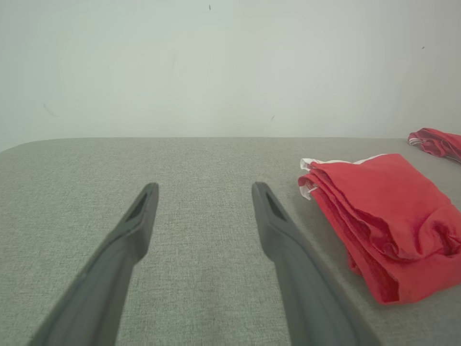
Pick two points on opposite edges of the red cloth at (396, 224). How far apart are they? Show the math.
True span ≈ 15.2 cm
Opposite edges: (346, 163), (448, 287)
Span in pixels = sqrt((448 - 346)^2 + (287 - 163)^2) = 161 px
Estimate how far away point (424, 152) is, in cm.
45.7
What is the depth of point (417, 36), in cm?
57.1
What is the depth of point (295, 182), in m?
0.33
